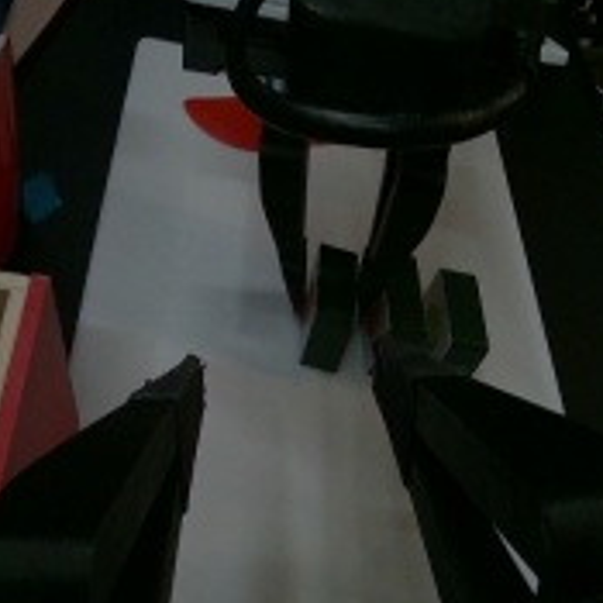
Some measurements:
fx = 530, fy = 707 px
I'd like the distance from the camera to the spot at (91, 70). approx. 346 millimeters
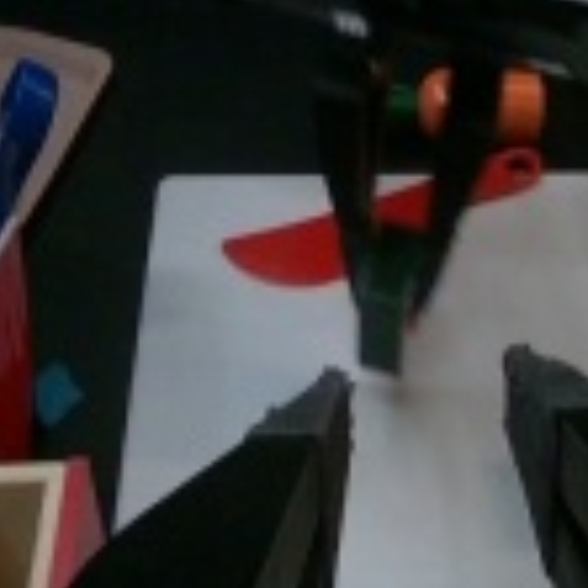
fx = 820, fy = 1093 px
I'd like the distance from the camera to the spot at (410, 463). approx. 367 millimeters
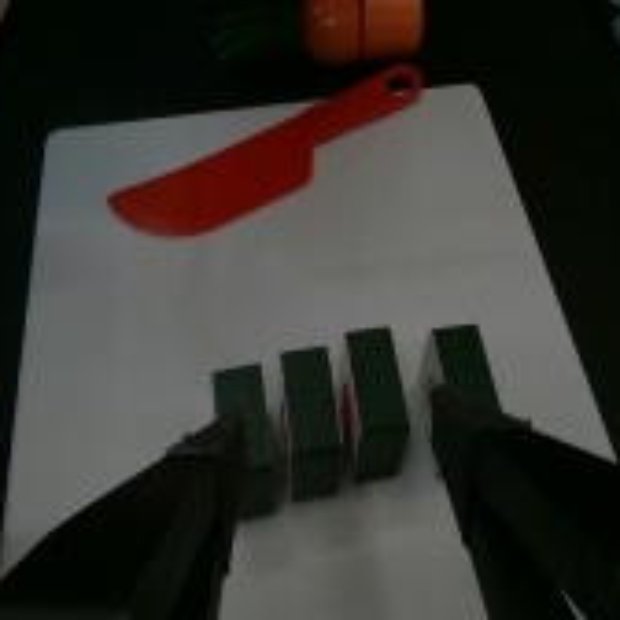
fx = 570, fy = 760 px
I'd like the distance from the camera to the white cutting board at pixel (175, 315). approx. 280 millimeters
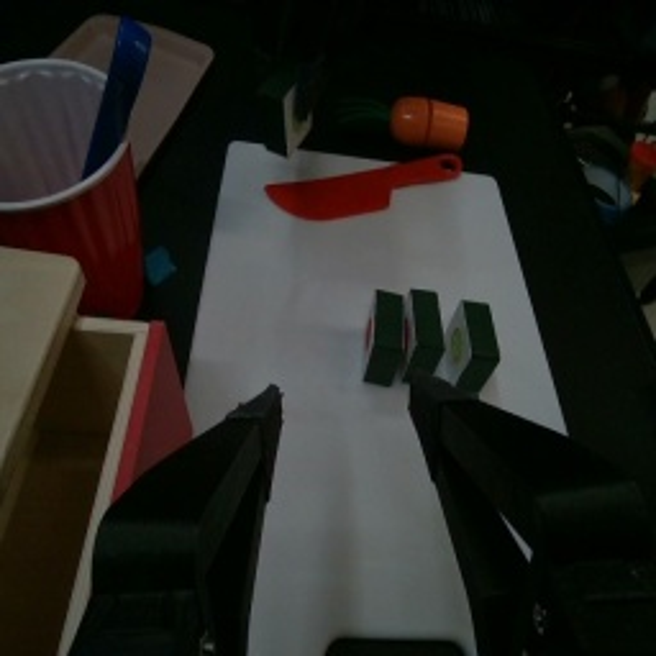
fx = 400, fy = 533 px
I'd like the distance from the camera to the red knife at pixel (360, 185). approx. 363 millimeters
